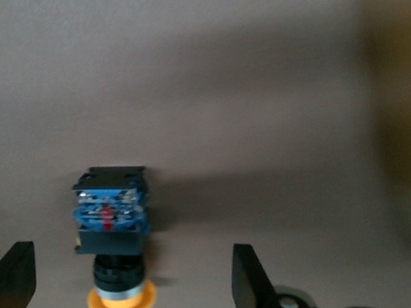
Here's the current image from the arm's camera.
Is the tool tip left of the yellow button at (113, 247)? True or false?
False

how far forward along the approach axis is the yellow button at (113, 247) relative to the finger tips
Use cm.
2.8

